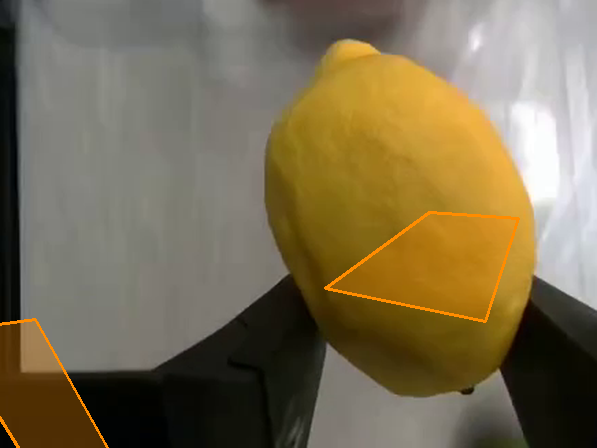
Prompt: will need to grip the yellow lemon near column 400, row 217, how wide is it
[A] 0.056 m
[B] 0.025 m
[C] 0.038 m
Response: A

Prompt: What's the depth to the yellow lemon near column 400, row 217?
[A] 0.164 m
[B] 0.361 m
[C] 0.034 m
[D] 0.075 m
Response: D

